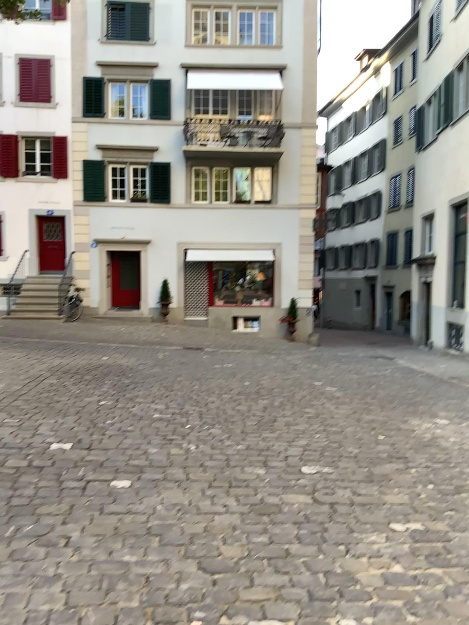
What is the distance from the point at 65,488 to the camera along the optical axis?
3.23m

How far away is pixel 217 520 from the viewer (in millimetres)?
2928

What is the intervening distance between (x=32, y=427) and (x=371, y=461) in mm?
2814

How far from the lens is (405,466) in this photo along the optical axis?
12.9 ft

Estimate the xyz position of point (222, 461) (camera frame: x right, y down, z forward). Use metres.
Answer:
(-0.09, 1.18, 3.94)

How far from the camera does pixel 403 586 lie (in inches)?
92.5

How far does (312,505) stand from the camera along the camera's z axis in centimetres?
320

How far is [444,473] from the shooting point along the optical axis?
3.80m

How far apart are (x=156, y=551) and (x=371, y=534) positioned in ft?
3.84

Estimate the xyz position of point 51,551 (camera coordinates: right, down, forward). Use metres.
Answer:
(-0.86, 1.16, 2.45)

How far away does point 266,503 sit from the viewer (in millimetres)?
3205

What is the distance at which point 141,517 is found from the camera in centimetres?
288

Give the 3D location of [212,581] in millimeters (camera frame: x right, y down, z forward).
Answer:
(-94, 1232, 2326)

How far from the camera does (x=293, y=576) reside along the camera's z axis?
7.87ft
